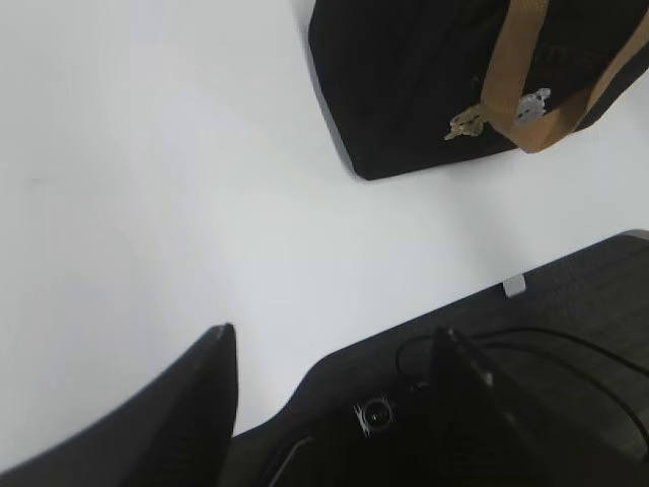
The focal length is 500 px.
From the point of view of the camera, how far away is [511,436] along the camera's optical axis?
0.243 feet

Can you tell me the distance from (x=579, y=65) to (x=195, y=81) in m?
0.29

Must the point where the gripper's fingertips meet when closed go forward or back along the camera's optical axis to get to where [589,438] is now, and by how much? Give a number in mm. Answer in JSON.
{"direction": "back", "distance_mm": 46}

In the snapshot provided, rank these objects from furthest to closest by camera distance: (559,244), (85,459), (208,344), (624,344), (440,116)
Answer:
(624,344) → (559,244) → (440,116) → (208,344) → (85,459)

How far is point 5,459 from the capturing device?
31.6 centimetres

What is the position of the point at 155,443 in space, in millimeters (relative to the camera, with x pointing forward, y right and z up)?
(71, -24, -30)

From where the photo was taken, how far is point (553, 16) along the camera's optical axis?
0.894 ft

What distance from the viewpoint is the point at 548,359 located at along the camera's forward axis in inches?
44.31

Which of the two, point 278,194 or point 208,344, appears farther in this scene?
point 278,194

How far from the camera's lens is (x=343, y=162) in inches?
16.23

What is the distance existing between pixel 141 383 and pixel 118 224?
0.380 feet

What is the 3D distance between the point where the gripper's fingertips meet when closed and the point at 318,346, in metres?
0.25

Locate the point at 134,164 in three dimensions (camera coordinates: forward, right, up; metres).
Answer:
(0.387, -0.149, 0.050)

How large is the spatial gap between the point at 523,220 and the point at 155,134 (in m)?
0.31

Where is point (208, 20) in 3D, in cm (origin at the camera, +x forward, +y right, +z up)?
(43.5, -10.3, 18.1)

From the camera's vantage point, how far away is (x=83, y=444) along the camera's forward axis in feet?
0.23

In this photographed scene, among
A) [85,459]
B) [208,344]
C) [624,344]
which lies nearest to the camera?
[85,459]

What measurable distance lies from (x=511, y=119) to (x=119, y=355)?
12.30 inches

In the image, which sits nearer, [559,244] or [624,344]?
[559,244]

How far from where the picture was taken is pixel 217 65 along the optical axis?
0.42 metres

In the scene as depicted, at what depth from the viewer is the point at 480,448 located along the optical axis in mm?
86

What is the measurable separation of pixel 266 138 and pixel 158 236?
0.381ft

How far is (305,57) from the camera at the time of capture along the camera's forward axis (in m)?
0.44

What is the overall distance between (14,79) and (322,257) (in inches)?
11.00

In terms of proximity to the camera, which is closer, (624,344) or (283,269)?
(283,269)

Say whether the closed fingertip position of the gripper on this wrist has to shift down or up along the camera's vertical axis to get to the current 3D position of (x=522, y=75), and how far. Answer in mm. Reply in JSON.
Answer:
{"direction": "up", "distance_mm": 124}

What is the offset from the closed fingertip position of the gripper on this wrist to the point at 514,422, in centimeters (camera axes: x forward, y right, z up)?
(-4.2, 2.7, 0.2)
